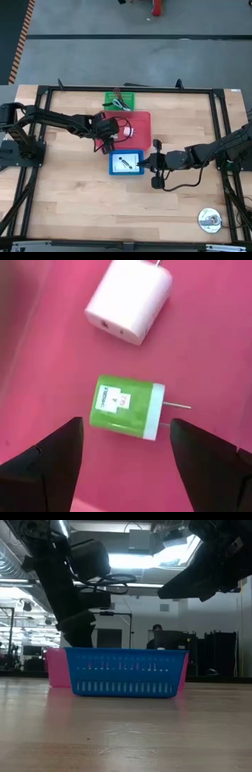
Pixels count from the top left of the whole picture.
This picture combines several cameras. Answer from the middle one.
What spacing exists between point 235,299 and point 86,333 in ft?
0.351

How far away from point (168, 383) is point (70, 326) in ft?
0.283

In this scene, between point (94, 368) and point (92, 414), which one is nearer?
point (92, 414)

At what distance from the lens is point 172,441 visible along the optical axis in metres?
0.105

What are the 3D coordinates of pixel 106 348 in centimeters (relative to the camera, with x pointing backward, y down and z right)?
(-16.9, -2.8, -1.5)

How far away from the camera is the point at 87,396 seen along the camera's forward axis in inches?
6.48

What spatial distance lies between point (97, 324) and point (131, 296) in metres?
0.031

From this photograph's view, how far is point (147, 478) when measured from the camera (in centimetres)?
15.2

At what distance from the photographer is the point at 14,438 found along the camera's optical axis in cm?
16.5

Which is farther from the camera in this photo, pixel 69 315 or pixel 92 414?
pixel 69 315

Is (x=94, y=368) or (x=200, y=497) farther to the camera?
(x=94, y=368)

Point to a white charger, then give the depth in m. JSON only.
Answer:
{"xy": [128, 298], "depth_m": 0.141}

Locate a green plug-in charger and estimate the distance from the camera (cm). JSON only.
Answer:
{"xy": [128, 408], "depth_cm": 12.5}

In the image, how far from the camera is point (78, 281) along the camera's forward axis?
18.0 centimetres

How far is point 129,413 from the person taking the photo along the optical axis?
0.408 feet

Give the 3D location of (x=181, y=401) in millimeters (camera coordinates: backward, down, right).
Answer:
(-158, 10, 37)

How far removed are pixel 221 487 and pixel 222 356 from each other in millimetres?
109

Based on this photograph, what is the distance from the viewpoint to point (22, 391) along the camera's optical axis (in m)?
0.170

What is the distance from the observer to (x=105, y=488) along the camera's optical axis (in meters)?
0.153
